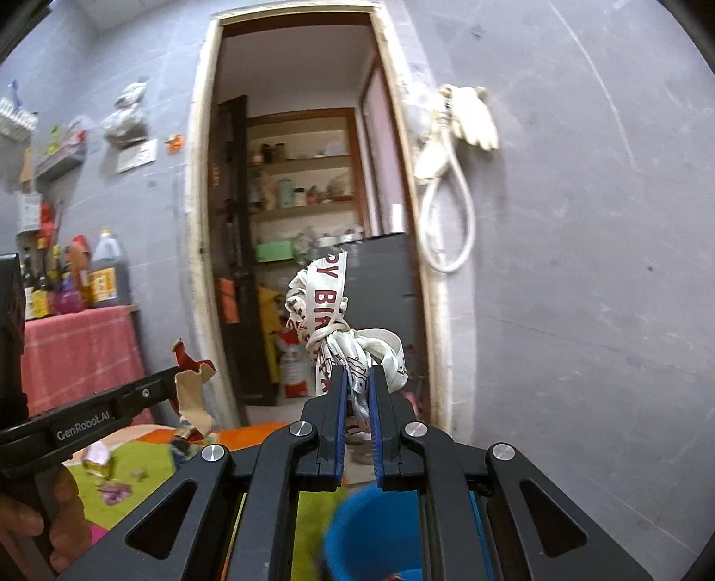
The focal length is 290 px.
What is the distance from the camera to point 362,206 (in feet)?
6.674

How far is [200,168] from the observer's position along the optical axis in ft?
2.436

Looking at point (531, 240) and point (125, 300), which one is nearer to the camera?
point (531, 240)

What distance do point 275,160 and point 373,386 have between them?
2246mm

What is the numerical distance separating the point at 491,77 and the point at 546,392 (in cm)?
80.3

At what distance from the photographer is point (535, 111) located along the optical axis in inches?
17.14

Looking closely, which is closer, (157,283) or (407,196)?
(157,283)

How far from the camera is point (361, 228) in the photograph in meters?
2.046

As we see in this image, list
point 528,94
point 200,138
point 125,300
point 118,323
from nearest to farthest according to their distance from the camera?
point 528,94
point 118,323
point 125,300
point 200,138

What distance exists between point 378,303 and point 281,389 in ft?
3.024

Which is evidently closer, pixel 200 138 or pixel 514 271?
pixel 514 271

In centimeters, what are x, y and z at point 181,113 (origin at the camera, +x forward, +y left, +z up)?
(68.9, 59.5, 61.3)

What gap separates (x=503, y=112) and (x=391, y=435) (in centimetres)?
75.7

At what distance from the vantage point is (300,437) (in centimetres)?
7.1

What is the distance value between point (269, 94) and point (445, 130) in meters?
1.918

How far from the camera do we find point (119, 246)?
0.649m

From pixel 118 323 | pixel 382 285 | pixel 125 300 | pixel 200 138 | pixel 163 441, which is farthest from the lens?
pixel 382 285

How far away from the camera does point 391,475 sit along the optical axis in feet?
0.209

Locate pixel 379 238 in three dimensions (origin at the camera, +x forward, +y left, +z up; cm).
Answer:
(122.0, -9.5, 22.6)

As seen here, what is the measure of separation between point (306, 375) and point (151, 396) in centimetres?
164.2

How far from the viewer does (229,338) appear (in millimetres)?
887

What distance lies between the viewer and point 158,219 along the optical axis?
27.62 inches

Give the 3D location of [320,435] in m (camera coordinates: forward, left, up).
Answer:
(0.075, 0.011, -0.043)
